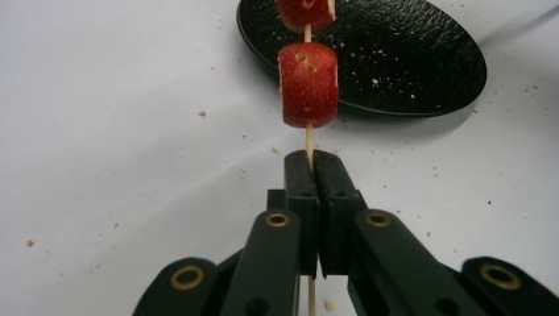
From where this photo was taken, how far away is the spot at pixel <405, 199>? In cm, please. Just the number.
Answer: 16.9
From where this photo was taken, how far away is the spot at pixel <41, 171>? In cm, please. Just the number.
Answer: 14.8
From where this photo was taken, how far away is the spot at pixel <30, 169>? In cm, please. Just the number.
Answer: 14.7
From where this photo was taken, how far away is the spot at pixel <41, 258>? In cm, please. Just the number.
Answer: 12.4
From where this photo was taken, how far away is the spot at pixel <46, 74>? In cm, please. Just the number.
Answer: 18.8
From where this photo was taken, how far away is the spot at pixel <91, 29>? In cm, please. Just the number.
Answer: 22.2
